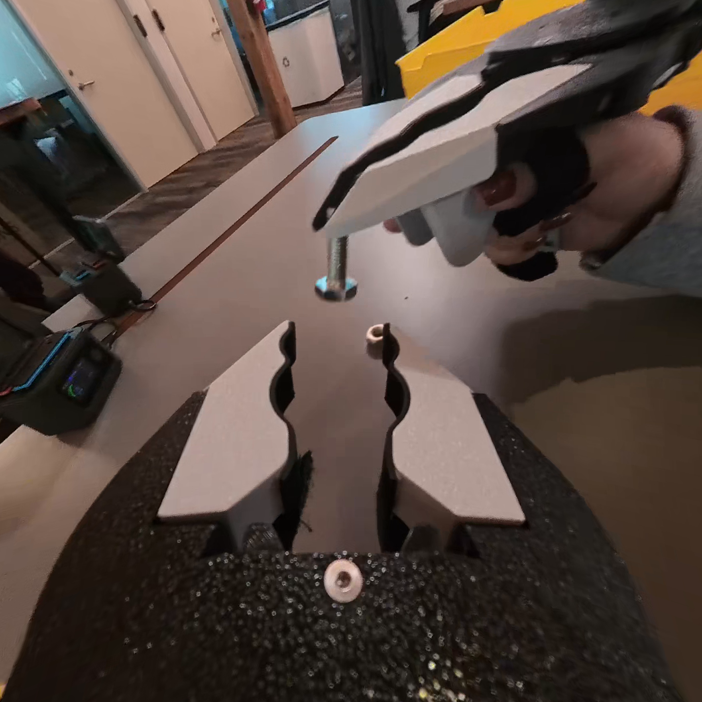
### Along the viewing direction, how far away is the spot at pixel [238, 491]?
Options: 6.5 cm | 4.0 cm
6.5 cm

### Would you say the spot at pixel [2, 35] or the spot at pixel [14, 599] is farther from the camera?
Options: the spot at pixel [2, 35] | the spot at pixel [14, 599]
the spot at pixel [2, 35]

### What's the z-distance of the spot at pixel [32, 431] from the camera?
Options: 17.1 cm | 7.0 cm | 26.8 cm | 10.9 cm
26.8 cm

### Please tell me the depth of the spot at pixel [503, 245] as seen from the camera.
Options: 17.9 cm | 35.8 cm
17.9 cm

### Where along the depth axis is the spot at pixel [680, 382], counting from the camera?
Options: 26.9 cm | 16.7 cm
16.7 cm

